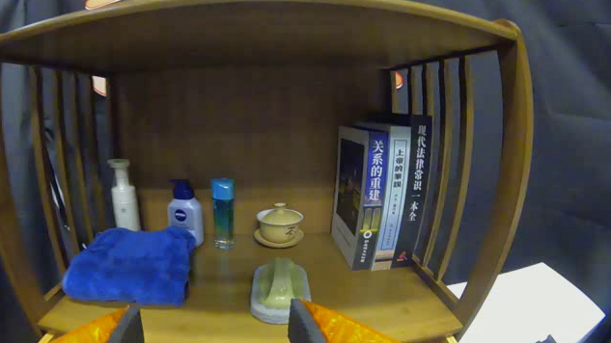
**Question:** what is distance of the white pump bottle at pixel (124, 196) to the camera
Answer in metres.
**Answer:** 0.503 m

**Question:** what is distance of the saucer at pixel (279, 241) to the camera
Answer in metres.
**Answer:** 0.567 m

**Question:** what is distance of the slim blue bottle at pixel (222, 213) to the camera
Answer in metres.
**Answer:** 0.553 m

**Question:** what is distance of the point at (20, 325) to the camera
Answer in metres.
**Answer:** 0.667 m

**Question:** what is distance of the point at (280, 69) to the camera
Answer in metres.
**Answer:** 0.580 m

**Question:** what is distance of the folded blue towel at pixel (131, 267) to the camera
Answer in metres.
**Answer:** 0.354 m

